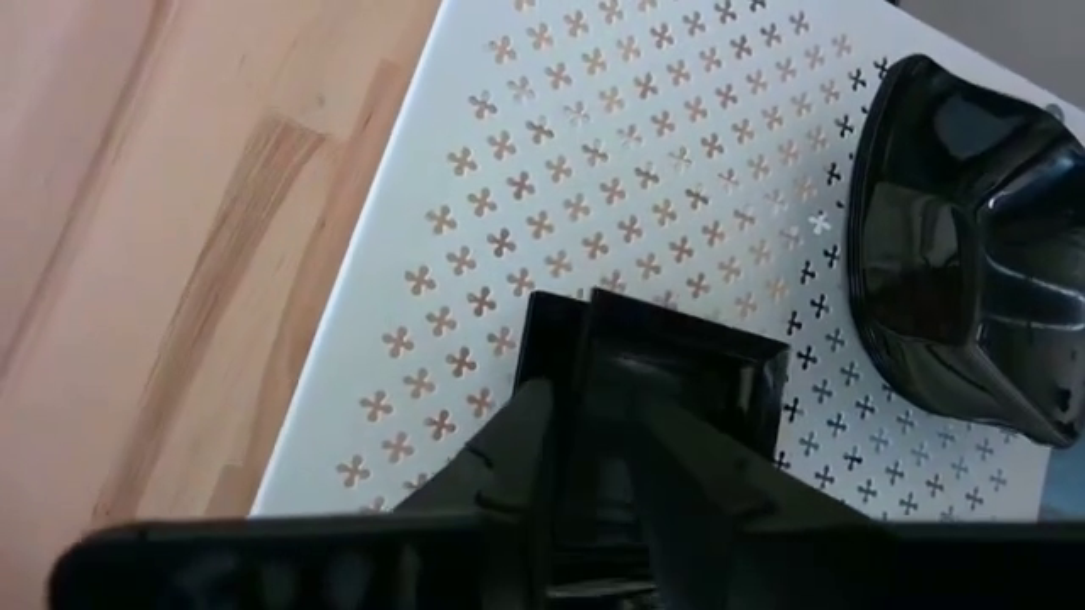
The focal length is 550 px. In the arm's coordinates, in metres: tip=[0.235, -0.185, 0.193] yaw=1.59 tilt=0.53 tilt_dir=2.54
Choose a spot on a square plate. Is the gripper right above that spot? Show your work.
Square plate: at (695, 370)
Spot straight below the gripper: (581, 402)
Error right in the image ≈ 0.029 m
Error up in the image ≈ 0.006 m
Image right, in the arm's axes = (cos(yaw), sin(yaw)) = (cos(1.59), sin(1.59)) = (-0.019, 1.000)
Image up, in the arm's axes = (-sin(yaw), cos(yaw)) = (-1.000, -0.019)
Move = error right * image right + error up * image up = 0.029 * (-0.019, 1.000) + 0.006 * (-1.000, -0.019) = (-0.007, 0.029) m
Target = tip + move = (0.235, -0.185) + (-0.007, 0.029) = (0.228, -0.156) m
Length of the move = sqrt((-0.007)^2 + 0.029^2) = 0.030 m
Lined up (within 0.02 m)? 0.030 >= 0.02, so no
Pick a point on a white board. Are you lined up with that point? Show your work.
White board: at (592, 153)
Spot straight below the gripper: (581, 402)
Error right in the image ≈ 0.012 m
Error up in the image ≈ 0.065 m
Image right, in the arm's axes = (cos(yaw), sin(yaw)) = (cos(1.59), sin(1.59)) = (-0.019, 1.000)
Image up, in the arm's axes = (-sin(yaw), cos(yaw)) = (-1.000, -0.019)
Move = error right * image right + error up * image up = 0.012 * (-0.019, 1.000) + 0.065 * (-1.000, -0.019) = (-0.065, 0.011) m
Target = tip + move = (0.235, -0.185) + (-0.065, 0.011) = (0.170, -0.174) m
Length of the move = sqrt((-0.065)^2 + 0.011^2) = 0.066 m
Lined up (within 0.02 m)? 0.066 >= 0.02, so no
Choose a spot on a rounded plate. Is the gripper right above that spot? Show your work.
Rounded plate: at (967, 255)
Spot straight below the gripper: (581, 402)
Error right in the image ≈ 0.102 m
Error up in the image ≈ 0.036 m
Image right, in the arm's axes = (cos(yaw), sin(yaw)) = (cos(1.59), sin(1.59)) = (-0.019, 1.000)
Image up, in the arm's axes = (-sin(yaw), cos(yaw)) = (-1.000, -0.019)
Move = error right * image right + error up * image up = 0.102 * (-0.019, 1.000) + 0.036 * (-1.000, -0.019) = (-0.038, 0.101) m
Target = tip + move = (0.235, -0.185) + (-0.038, 0.101) = (0.197, -0.084) m
Length of the move = sqrt((-0.038)^2 + 0.101^2) = 0.108 m
Lined up (within 0.02 m)? 0.108 >= 0.02, so no
